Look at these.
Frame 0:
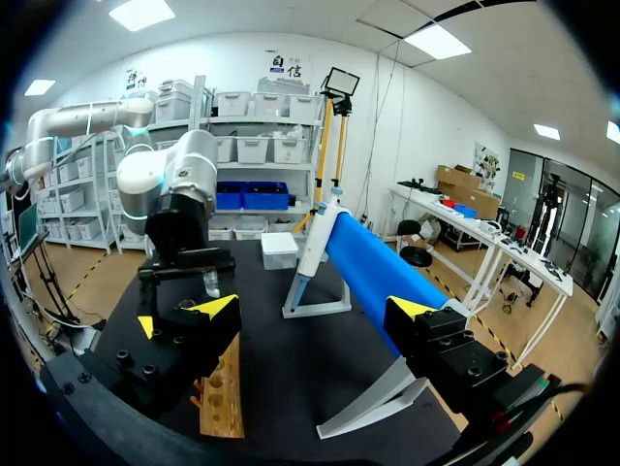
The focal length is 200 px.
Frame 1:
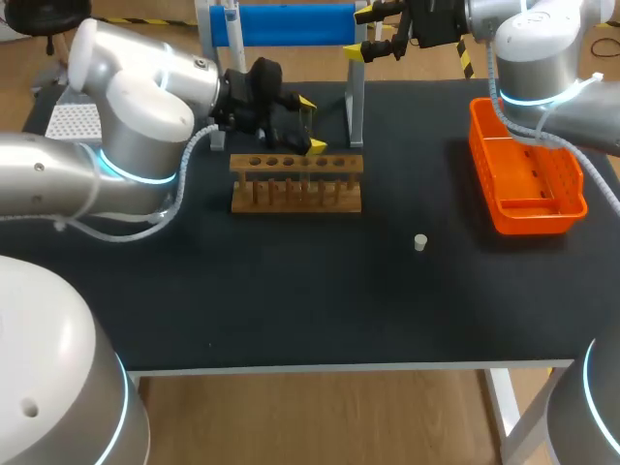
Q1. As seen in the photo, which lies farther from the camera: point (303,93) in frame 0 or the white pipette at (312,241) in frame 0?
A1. Point (303,93) in frame 0

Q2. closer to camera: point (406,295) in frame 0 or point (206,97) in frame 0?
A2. Point (406,295) in frame 0

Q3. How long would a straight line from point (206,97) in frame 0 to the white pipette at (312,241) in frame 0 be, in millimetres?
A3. ~2068 millimetres

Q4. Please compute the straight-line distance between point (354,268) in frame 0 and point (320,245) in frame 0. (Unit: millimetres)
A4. ~85 millimetres

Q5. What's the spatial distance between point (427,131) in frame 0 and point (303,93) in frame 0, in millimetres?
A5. ~1934 millimetres

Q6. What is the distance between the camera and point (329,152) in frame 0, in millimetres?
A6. ~2290 millimetres

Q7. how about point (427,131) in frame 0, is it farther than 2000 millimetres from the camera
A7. Yes

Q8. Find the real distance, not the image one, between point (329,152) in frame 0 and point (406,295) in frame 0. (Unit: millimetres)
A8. ~2324 millimetres

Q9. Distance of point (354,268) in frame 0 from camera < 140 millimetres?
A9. No

